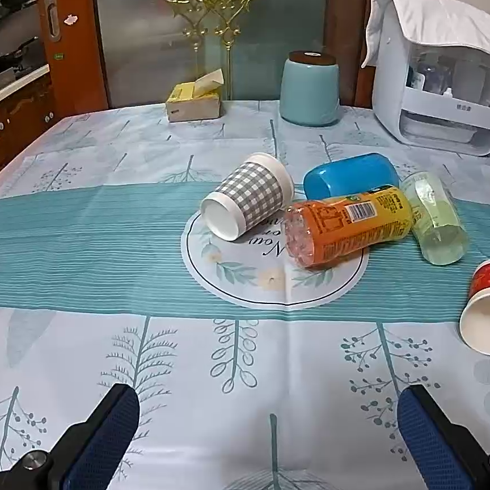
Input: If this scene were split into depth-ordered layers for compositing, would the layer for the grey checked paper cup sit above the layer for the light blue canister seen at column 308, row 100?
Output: Yes
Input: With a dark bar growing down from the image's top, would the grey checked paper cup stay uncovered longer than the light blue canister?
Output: Yes
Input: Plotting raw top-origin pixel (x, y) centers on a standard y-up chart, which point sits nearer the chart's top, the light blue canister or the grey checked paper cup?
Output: The grey checked paper cup
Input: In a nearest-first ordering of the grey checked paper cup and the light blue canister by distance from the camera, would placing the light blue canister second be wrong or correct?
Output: Correct
